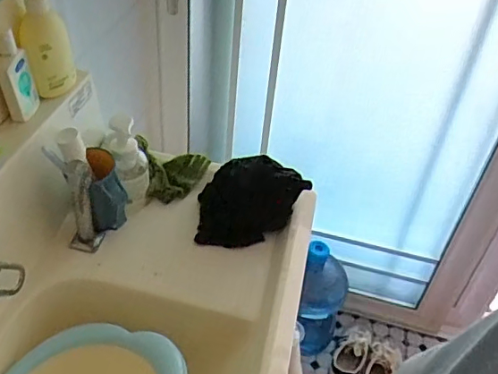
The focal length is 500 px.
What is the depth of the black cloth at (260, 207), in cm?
75.2
